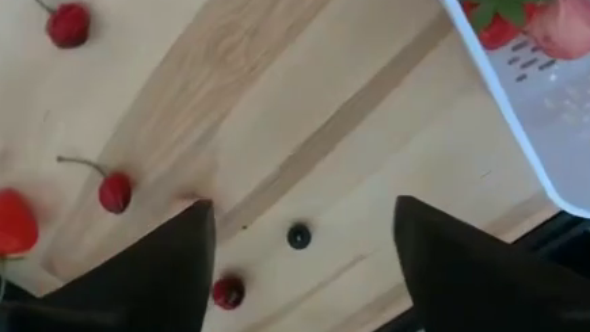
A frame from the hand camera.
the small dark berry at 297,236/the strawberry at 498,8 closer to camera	the strawberry
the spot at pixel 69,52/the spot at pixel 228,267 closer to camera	the spot at pixel 69,52
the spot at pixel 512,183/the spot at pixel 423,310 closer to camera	the spot at pixel 423,310
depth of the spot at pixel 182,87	23.6 centimetres
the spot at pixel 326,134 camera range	24.9 centimetres
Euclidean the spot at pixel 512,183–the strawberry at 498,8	10.9 centimetres
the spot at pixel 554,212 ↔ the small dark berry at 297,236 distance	15.1 centimetres
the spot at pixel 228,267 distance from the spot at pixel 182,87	13.2 centimetres
